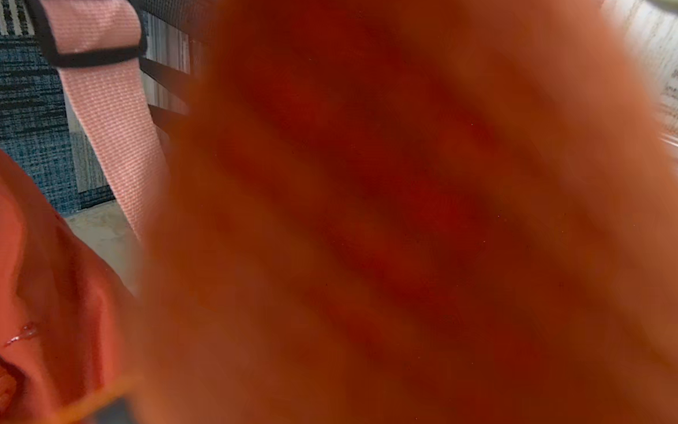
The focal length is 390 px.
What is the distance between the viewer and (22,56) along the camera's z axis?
1.978 feet

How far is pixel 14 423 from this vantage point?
217 millimetres

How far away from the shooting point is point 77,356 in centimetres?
23.7

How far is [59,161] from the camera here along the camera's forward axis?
0.705m

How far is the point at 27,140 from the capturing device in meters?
0.658

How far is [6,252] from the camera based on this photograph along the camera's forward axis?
224 mm

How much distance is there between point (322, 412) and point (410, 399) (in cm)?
1.3

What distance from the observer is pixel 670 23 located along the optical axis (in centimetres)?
29.5

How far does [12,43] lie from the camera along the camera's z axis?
23.12 inches

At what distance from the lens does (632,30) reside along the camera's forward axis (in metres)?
0.314

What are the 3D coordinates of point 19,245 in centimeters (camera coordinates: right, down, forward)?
(-16.9, 1.6, 22.6)

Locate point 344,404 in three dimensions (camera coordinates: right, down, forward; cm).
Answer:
(0.1, 2.6, 5.6)

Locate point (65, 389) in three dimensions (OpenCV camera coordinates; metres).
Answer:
(-0.145, 0.088, 0.226)
